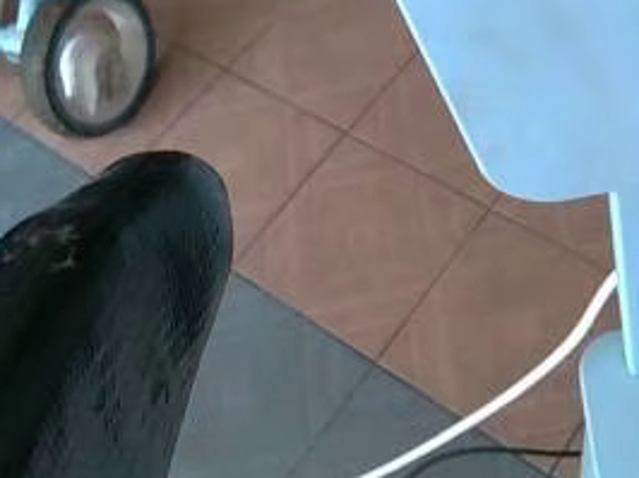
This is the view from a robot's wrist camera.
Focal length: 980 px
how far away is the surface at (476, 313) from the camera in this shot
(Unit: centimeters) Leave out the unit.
94.6
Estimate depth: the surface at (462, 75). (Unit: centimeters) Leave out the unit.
36.6
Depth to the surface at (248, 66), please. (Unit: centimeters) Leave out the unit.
116.0
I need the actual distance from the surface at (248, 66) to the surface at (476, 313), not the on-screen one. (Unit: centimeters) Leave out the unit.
42.2
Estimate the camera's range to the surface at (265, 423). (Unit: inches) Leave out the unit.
37.8
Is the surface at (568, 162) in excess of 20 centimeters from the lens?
yes
